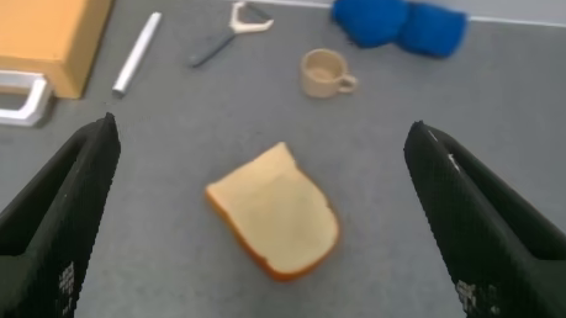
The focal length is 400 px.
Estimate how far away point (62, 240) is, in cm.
8.3
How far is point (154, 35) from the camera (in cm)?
56.6
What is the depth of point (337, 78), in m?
0.506
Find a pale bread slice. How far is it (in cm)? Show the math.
Location: (275, 210)
Edge pixels: (242, 165), (316, 264)
Apparent span = sqrt((316 - 242)^2 + (264 - 165)^2) = 124 px
Real span ≈ 13.1 cm
Distance from the camera = focal length * real span / apparent span = 400 * 13.1 / 124 = 42.3 cm
